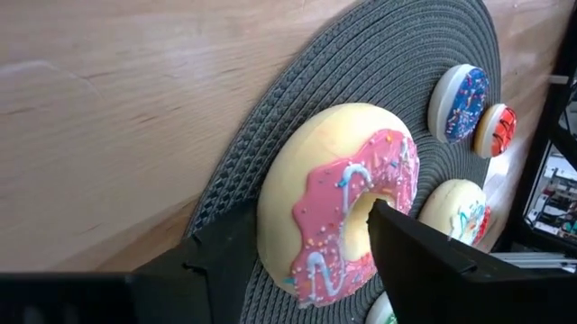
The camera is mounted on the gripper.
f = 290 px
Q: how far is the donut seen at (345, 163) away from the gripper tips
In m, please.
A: 0.025 metres
